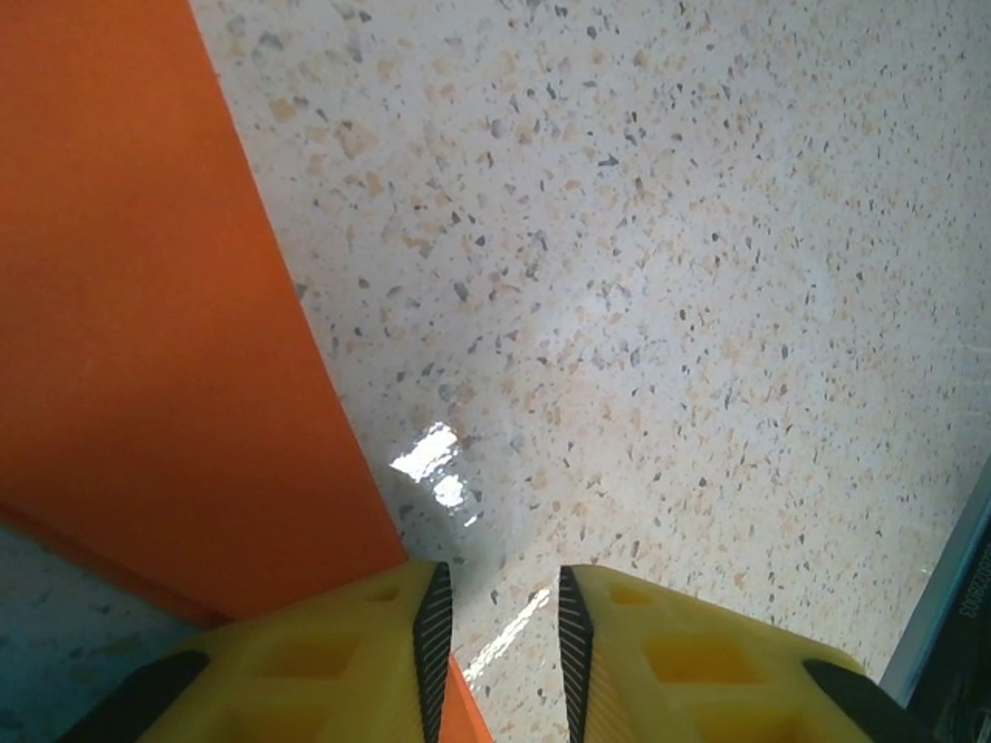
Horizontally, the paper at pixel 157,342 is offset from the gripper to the left.
